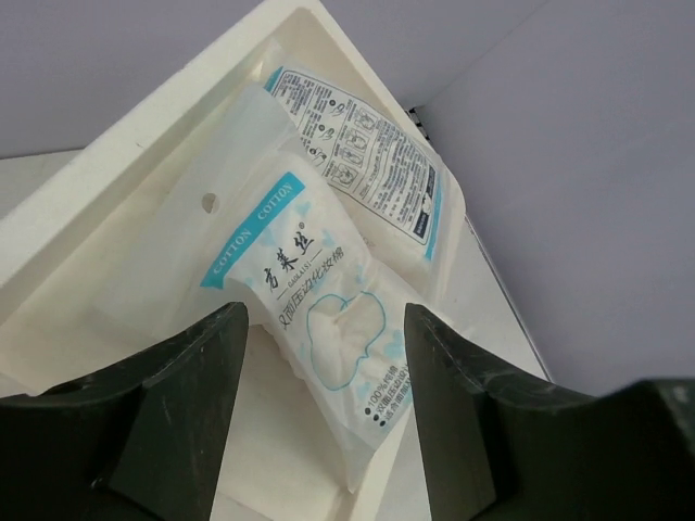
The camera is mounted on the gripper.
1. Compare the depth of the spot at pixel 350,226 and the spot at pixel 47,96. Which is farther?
The spot at pixel 47,96.
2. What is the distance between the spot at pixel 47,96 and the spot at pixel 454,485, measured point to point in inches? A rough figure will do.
Approx. 15 in.
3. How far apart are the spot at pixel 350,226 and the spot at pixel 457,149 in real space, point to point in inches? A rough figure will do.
Approx. 26 in.
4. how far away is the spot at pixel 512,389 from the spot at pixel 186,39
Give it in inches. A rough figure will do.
Approx. 14 in.
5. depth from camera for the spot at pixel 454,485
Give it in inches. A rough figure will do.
Approx. 3 in.
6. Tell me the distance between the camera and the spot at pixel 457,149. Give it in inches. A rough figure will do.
Approx. 31 in.
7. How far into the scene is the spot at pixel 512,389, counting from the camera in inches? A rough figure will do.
Approx. 3 in.
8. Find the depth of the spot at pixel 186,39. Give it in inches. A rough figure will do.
Approx. 13 in.
